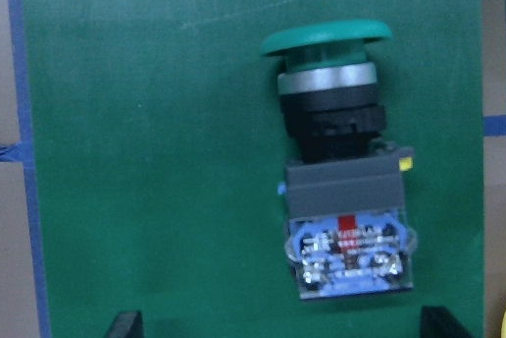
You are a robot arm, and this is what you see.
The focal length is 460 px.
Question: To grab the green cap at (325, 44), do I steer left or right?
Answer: Confirmed: right.

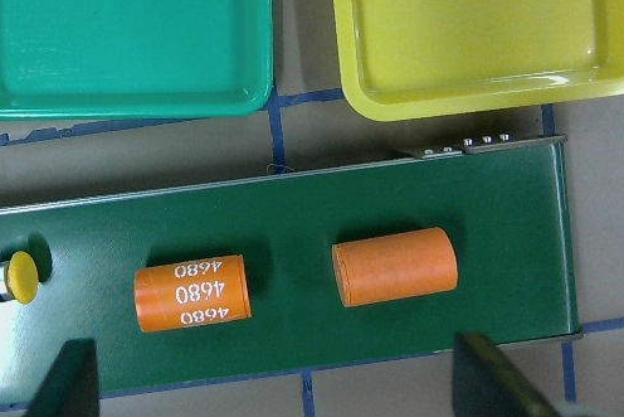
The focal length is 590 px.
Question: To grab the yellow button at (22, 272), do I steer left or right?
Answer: Confirmed: left.

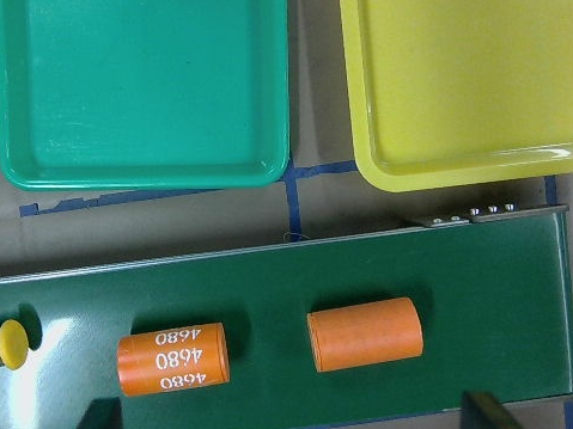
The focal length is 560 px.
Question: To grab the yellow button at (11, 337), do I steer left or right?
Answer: Confirmed: left.

